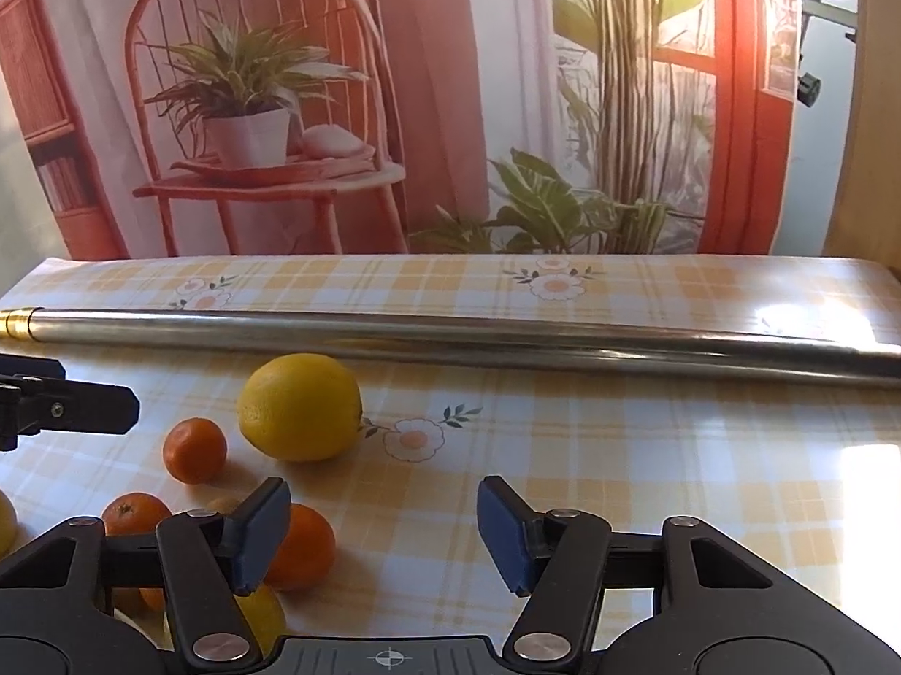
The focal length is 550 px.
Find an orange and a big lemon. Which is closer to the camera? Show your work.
Orange: pixel (304, 556), depth ≈ 20.4 cm
Big lemon: pixel (300, 408), depth ≈ 24.5 cm
Compare the depths: 20.4 < 24.5
Closer: orange
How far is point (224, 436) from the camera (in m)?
0.30
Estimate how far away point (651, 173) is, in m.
0.56
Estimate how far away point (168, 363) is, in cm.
35.9
